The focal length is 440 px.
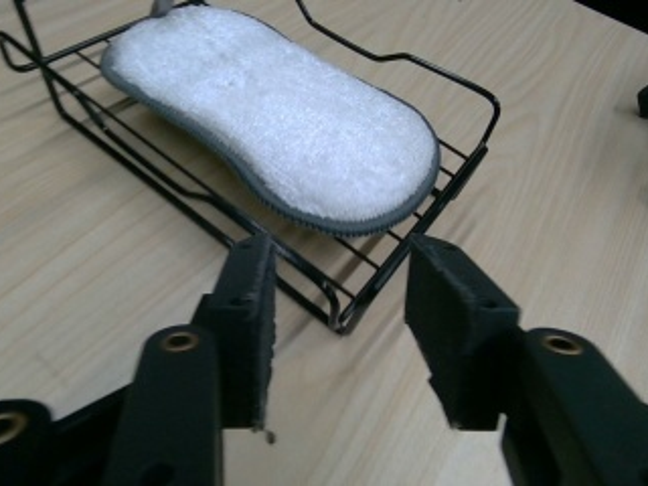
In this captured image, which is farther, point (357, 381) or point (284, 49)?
point (284, 49)

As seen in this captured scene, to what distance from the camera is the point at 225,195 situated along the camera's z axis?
0.23 metres

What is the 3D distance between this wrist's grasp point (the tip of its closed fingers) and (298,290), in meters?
0.09

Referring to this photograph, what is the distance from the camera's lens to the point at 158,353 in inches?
2.52

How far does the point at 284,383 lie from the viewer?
17.7cm

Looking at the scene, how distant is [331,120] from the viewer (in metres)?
0.19

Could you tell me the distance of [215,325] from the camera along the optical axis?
0.07 metres

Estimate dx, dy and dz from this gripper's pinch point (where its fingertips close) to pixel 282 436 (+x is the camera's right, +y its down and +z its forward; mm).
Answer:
(-20, 66, 52)

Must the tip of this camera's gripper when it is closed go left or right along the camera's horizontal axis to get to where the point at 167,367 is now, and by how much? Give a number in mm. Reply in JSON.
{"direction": "left", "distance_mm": 27}

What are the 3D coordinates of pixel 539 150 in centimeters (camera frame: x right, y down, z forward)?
(14.4, -6.2, 29.9)

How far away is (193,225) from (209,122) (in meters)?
0.05

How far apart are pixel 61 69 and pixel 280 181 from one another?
0.18m

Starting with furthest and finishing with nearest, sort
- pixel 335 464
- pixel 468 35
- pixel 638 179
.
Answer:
pixel 468 35, pixel 638 179, pixel 335 464

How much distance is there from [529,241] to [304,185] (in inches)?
5.68

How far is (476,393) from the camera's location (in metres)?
0.08

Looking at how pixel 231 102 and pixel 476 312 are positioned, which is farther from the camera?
pixel 231 102

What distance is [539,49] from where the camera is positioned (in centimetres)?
38.1

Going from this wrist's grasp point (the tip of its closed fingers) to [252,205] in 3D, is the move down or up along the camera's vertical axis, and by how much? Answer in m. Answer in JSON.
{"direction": "up", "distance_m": 0.027}

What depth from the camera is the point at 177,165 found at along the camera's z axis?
0.23m

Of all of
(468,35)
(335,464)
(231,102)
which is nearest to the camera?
(335,464)

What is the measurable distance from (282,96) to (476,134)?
156 mm

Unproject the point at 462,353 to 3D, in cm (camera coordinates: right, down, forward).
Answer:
(2.4, 1.9, 7.7)

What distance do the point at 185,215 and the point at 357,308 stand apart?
10.1 cm

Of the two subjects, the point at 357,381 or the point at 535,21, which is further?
the point at 535,21

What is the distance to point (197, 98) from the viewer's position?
0.19 m

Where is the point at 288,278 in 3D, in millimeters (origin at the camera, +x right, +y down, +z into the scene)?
(-17, 16, 204)

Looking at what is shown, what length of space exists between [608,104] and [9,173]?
410 millimetres
